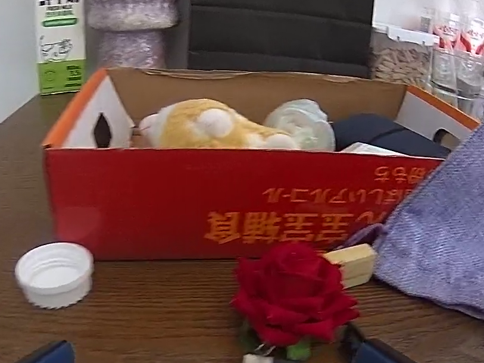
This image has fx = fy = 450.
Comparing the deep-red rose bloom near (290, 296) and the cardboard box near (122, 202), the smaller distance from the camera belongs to the deep-red rose bloom.
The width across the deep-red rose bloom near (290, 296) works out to 2.0 inches.
